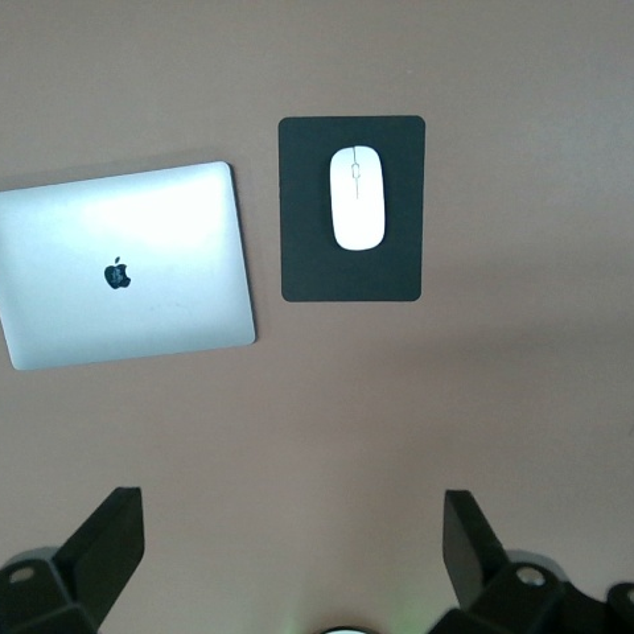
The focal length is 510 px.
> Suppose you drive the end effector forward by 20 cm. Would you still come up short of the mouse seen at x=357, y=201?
Yes
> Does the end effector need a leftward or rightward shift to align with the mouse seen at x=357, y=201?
Right
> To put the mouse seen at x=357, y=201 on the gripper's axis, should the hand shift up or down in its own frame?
Up
